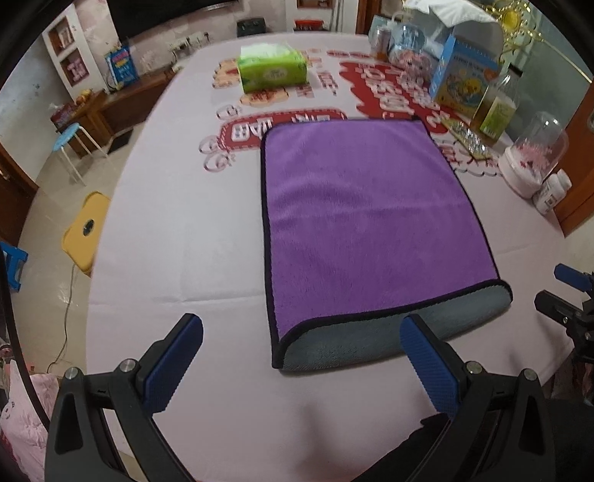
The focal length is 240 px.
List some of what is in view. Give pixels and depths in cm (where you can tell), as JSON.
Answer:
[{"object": "grey underside", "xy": [396, 334]}, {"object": "purple towel", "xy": [372, 216], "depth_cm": 26.7}, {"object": "green tissue box", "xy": [271, 68], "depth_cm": 36.8}]

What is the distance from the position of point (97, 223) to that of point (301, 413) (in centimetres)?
91.1

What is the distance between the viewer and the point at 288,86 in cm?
41.4

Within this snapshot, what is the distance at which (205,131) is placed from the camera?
13.98 inches

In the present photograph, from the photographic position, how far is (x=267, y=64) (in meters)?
0.360

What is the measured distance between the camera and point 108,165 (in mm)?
1442

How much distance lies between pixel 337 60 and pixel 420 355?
67.8 cm

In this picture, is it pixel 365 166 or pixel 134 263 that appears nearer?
pixel 134 263

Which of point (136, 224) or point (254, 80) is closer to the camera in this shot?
point (136, 224)

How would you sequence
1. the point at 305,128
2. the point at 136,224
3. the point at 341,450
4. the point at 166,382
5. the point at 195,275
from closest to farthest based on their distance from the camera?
1. the point at 166,382
2. the point at 341,450
3. the point at 195,275
4. the point at 136,224
5. the point at 305,128

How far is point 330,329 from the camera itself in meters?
0.204

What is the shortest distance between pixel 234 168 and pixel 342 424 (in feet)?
1.105

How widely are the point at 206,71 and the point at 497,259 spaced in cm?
77.0

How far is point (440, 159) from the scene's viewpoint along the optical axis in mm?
313

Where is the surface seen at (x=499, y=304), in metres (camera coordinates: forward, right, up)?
(0.201, 0.247, -0.075)

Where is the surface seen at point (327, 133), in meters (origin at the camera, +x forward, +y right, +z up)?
(0.331, 0.045, 0.163)

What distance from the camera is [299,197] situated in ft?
0.912

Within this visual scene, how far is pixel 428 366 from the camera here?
75 millimetres
